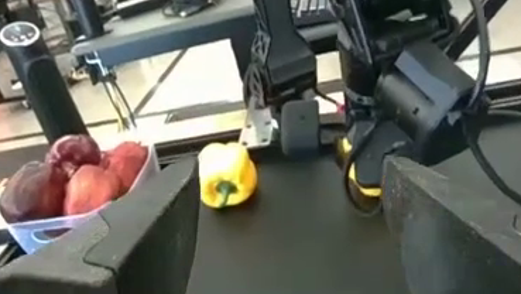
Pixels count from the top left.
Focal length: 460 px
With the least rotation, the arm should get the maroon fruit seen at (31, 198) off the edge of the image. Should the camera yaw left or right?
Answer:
right
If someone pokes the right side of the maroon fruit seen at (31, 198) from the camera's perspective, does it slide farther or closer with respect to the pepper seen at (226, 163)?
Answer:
farther
